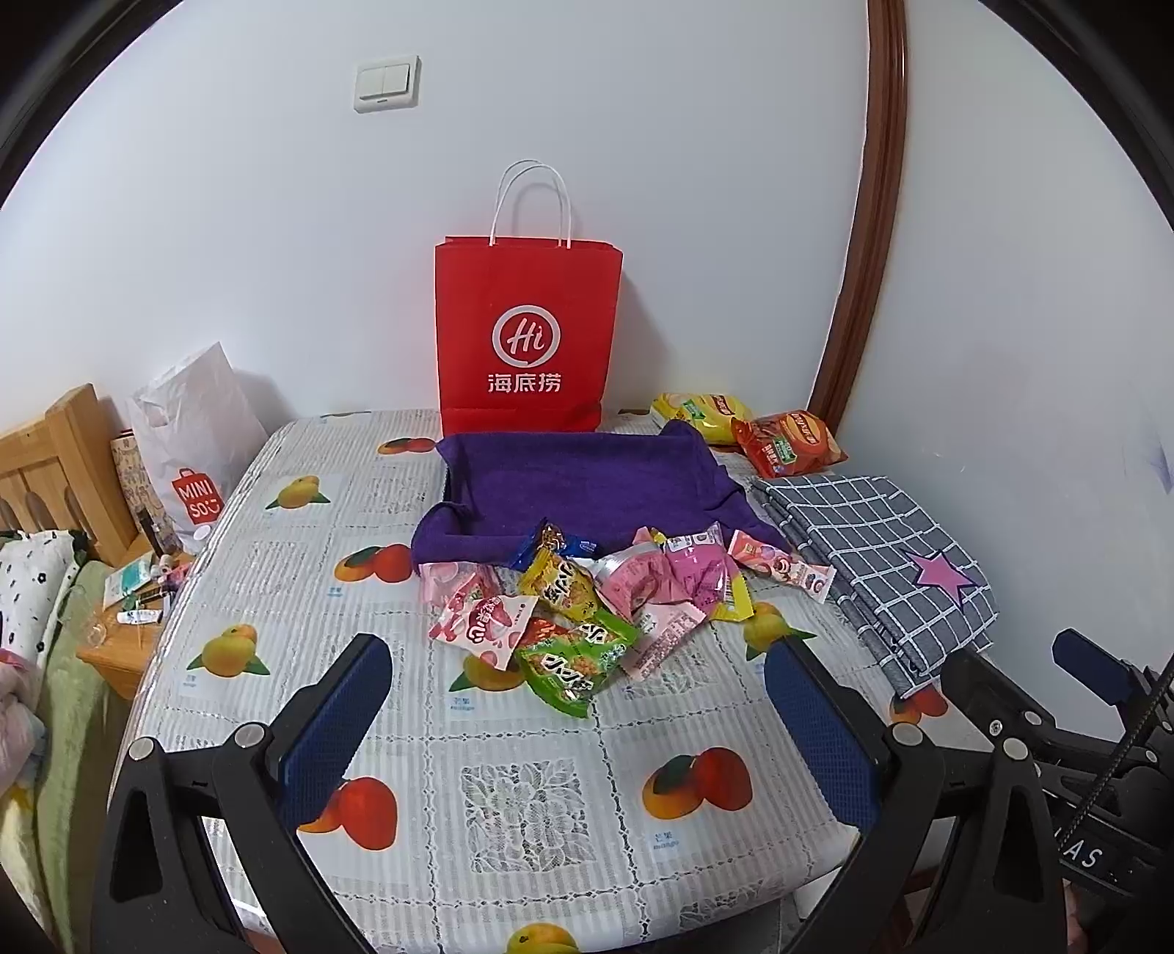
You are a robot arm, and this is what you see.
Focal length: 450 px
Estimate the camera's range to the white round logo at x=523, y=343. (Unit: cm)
53.7 cm or so.
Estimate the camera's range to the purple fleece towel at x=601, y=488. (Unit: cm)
54.4 cm or so.
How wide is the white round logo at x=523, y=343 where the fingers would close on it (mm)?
I'd estimate 86 mm.
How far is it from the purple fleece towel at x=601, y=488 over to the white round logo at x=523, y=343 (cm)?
Approximately 20.7 cm.
